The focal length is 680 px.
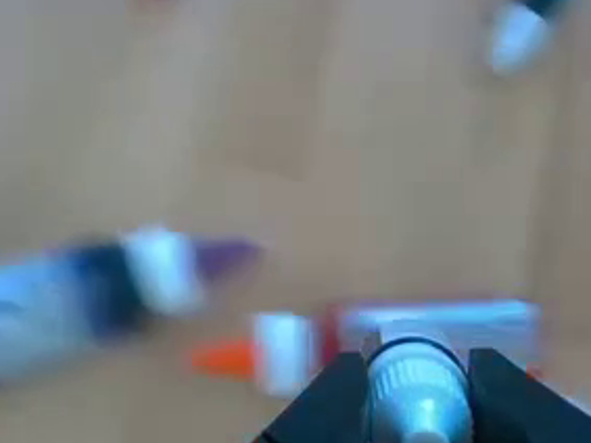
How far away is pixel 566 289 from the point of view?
26.3cm

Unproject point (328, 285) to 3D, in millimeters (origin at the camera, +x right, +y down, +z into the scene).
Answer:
(13, 24, 256)

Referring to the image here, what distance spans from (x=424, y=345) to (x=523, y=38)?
201 mm

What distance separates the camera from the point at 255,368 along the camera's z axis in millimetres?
227

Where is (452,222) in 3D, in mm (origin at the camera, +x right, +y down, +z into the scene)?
(62, 1, 265)

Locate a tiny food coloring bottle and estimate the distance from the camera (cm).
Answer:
(414, 410), 8.7 cm

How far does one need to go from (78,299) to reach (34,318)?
14 mm

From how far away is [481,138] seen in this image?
272mm

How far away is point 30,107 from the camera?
10.21 inches

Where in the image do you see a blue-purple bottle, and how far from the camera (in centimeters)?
(34, 308), 21.3 centimeters

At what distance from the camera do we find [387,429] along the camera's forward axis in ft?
0.288

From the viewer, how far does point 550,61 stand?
0.282 metres

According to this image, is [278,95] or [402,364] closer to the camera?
[402,364]

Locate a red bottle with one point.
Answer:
[387,329]

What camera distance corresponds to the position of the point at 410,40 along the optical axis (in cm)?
27.8

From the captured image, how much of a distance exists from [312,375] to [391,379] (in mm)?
135

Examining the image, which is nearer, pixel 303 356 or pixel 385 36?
pixel 303 356

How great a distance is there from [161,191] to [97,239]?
0.096ft

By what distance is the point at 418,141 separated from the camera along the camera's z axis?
270mm

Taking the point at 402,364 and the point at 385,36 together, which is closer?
the point at 402,364
